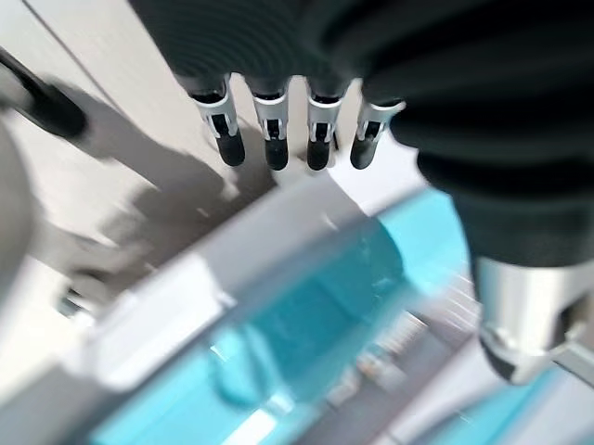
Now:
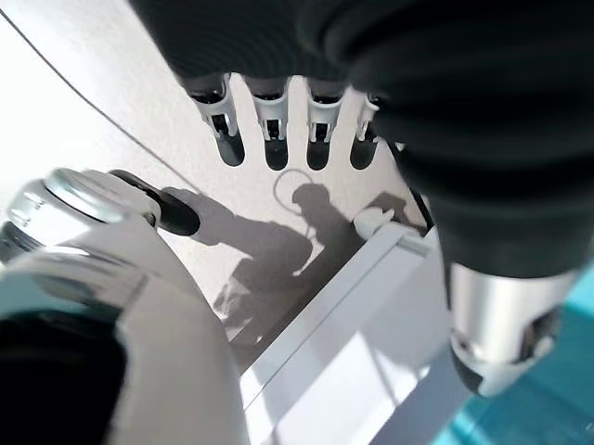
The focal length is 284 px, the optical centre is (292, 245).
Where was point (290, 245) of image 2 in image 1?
[200, 179]
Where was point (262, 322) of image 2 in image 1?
[159, 253]
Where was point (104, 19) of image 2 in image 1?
out of view
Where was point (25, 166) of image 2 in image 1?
out of view
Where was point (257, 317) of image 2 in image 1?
[154, 248]
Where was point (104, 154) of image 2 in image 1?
out of view
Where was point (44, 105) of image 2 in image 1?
out of view
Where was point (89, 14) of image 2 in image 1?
out of view
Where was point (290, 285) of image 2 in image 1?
[195, 220]
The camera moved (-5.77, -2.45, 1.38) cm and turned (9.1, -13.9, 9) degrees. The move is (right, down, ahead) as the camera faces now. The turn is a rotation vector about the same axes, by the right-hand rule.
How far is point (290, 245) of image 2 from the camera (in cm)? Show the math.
In image 1: (200, 179)
Lens distortion: small
Corrected for the turn = (200, 179) rotated by (-9.1, 13.9, -9) degrees = (268, 236)
Parallax in x = 268 − 290 = -22 px
Pixels from centre = 268 − 292 = -24 px
Depth = (focal length × move right − pixels from centre × move ahead) / parallax = (284 × (-5.77) − (-24) × 1.38) / (-22) = (-1638.68 − (-33.12)) / (-22) = -1605.56 / (-22) = 73.0 cm
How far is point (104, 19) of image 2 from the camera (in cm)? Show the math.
In image 1: out of view, so can't triangulate
Estimated depth ≈ 49.2 cm
